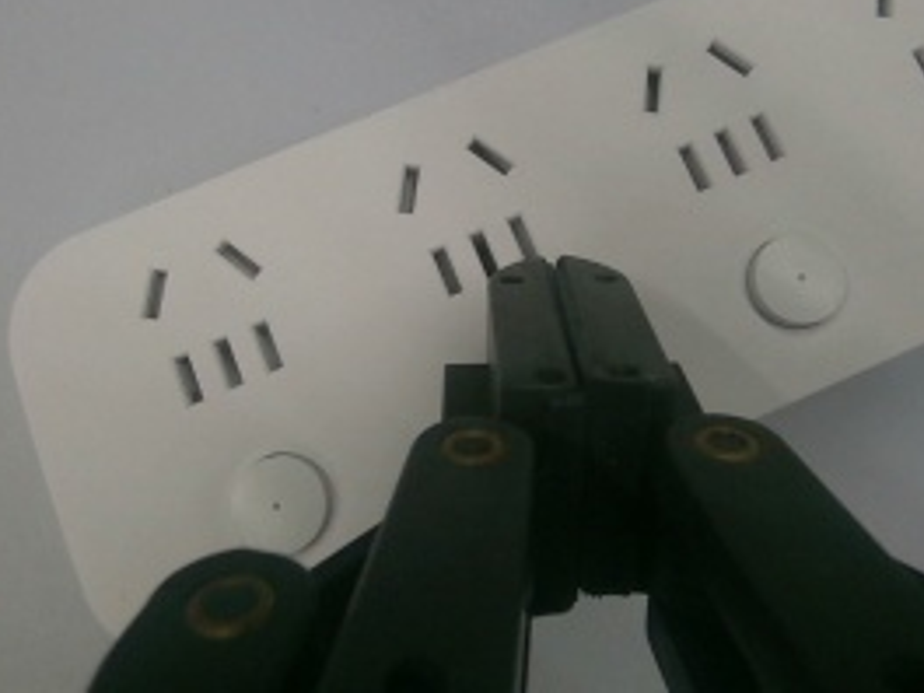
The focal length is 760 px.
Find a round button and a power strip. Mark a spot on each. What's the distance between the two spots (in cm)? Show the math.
Round button: pixel (796, 271), depth ≈ 11.6 cm
Power strip: pixel (869, 138), depth ≈ 12.0 cm
Offset across the image ≈ 2.5 cm
Depth offset = 12.0 − 11.6 = 0.4 cm
Distance = √(offset across the image² + depth offset²) = √(2.5² + 0.4²) = 2.5 cm
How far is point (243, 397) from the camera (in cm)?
11.4
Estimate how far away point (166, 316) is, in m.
0.116
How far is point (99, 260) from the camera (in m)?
0.118
